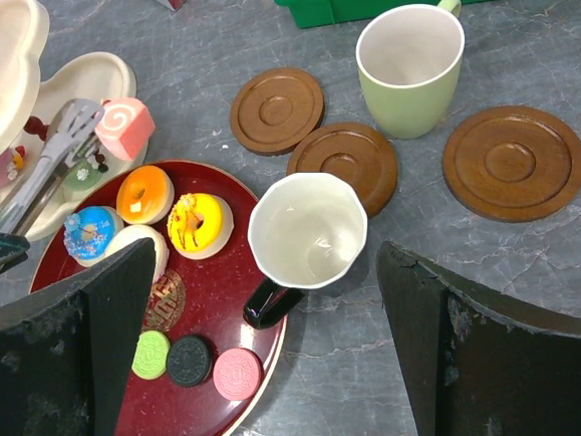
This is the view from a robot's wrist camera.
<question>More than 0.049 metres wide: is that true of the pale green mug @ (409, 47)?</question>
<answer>yes</answer>
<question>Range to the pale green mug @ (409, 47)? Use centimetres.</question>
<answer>about 35.3 centimetres</answer>
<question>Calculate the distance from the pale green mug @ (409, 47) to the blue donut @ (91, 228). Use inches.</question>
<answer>about 14.7 inches</answer>
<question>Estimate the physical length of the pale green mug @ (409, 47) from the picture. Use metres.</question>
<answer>about 0.112 metres</answer>
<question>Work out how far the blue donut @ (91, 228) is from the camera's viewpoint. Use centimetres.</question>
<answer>about 43.2 centimetres</answer>
